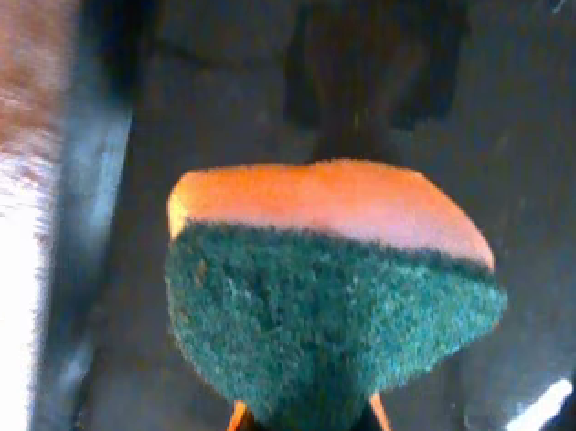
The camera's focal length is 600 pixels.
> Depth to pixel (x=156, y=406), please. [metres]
0.239 m, roughly.
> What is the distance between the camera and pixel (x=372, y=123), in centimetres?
That's 17.3 cm.
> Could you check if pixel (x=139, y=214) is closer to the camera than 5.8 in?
nope
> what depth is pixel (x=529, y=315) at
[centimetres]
Pixel (x=529, y=315) sits about 19.3 cm away.
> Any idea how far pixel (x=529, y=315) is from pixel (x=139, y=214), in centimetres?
Roughly 13.3 cm in a straight line.
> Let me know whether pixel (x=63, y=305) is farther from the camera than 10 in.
nope
